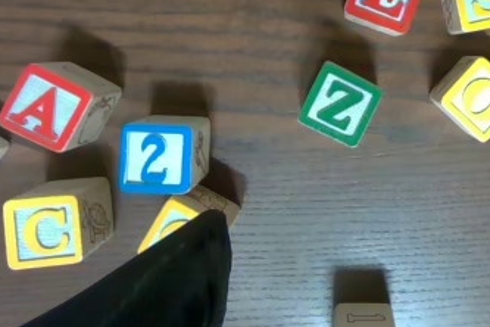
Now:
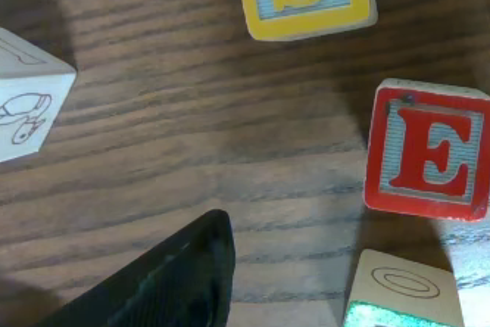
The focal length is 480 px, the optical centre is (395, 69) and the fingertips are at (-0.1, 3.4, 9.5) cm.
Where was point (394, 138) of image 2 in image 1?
out of view
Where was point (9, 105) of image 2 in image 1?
out of view
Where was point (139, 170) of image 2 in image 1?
out of view
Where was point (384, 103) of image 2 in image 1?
out of view
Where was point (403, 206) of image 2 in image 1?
[364, 15]
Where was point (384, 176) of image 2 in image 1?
out of view
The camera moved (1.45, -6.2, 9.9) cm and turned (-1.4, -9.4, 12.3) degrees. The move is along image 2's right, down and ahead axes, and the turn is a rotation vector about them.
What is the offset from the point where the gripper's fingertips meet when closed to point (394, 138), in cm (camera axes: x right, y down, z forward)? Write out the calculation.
Same point in image 1: out of view, so can't triangulate
Depth by eye ~ 11.4 cm
Right of the camera = (x - centre x) * depth / focal length = (394 - 395) * 11.4 / 480 = 0.0 cm
Down from the camera = (y - centre y) * depth / focal length = (138 - 69) * 11.4 / 480 = 1.6 cm
Offset = (right, down, depth) - fingertips = (0.0, 1.6, 11.4) - (-0.1, 3.4, 9.5) = (0.1, -1.8, 1.9) cm
Between the fingers? no
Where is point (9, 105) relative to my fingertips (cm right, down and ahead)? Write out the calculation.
Same point in image 1: out of view, so can't triangulate
Depth by eye ~ 12.7 cm
Right of the camera ~ -10.4 cm
Down from the camera ~ 1.0 cm
Offset = (right, down, depth) - fingertips = (-10.4, 1.0, 12.7) - (-0.1, 3.4, 9.5) = (-10.3, -2.4, 3.2) cm
Between the fingers? no
